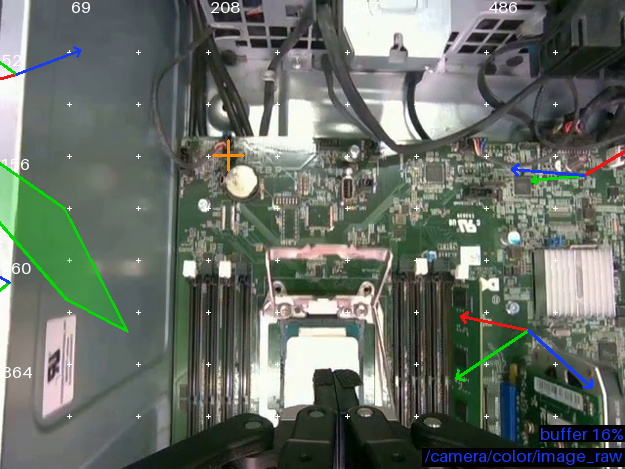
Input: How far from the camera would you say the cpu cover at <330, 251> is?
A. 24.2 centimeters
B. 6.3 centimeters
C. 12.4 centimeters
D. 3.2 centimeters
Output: A
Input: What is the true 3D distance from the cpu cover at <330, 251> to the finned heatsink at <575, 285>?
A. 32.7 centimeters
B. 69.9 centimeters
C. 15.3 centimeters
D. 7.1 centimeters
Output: C
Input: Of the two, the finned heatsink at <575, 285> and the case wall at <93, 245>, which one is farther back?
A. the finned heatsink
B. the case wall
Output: A
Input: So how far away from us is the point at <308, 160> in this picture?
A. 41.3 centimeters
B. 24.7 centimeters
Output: B
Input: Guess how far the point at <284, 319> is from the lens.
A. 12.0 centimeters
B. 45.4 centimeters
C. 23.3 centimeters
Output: C
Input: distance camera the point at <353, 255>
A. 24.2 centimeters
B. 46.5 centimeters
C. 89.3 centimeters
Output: A
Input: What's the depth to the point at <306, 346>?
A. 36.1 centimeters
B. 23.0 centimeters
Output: B
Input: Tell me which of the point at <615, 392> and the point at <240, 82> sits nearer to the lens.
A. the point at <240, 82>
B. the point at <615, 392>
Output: B
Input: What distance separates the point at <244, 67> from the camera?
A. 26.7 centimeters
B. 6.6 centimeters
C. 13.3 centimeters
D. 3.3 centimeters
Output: A
